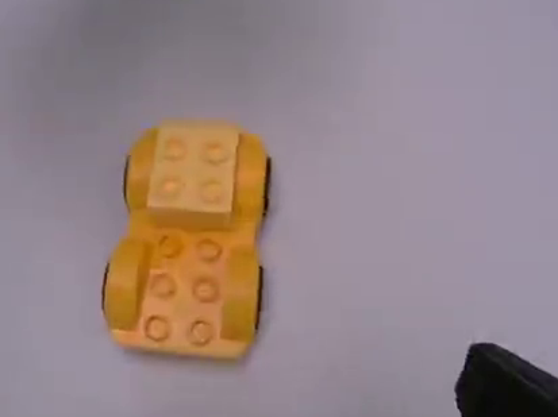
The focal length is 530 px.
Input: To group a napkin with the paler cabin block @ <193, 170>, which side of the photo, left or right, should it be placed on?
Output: left
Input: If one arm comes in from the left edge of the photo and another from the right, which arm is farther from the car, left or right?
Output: right
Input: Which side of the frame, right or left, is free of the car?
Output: right
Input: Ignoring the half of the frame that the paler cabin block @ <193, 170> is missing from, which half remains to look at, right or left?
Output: left
